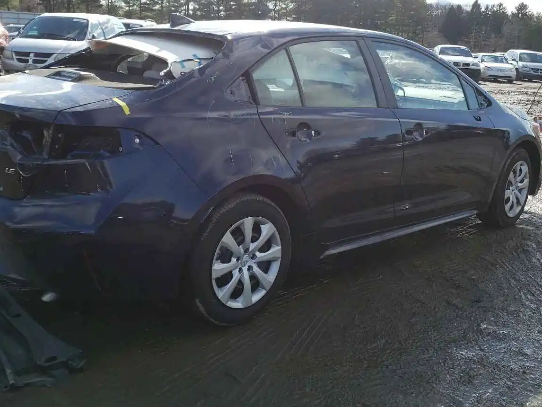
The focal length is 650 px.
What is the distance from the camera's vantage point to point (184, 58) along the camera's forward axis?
11.8 feet

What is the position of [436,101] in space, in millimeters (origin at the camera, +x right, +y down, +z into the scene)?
(1236, -764, 4913)

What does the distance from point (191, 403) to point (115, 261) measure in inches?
29.7

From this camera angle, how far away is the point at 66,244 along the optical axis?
9.89 ft

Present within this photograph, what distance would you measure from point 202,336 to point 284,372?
0.55m

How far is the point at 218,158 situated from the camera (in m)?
3.37

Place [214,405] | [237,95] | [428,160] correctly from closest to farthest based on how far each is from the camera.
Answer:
[214,405] → [237,95] → [428,160]

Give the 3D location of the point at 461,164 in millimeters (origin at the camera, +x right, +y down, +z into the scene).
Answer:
(1455, -300, 5048)

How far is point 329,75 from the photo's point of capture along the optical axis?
4.13 metres

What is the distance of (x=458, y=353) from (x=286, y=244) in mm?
1104

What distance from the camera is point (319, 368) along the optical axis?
335 cm

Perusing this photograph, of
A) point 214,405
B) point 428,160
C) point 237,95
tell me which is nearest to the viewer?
point 214,405

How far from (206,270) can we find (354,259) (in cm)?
183

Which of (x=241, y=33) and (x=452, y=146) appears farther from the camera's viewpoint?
(x=452, y=146)

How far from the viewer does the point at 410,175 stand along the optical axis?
4548mm

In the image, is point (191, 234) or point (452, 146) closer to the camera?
point (191, 234)

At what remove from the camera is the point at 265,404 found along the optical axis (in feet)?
9.84

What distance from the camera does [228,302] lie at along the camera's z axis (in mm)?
3585

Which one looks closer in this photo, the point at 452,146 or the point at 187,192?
the point at 187,192

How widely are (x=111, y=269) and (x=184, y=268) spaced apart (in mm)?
410

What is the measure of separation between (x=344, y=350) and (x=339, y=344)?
0.07 metres

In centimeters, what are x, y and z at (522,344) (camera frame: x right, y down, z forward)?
(142, 79, 378)

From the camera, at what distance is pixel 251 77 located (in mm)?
3686
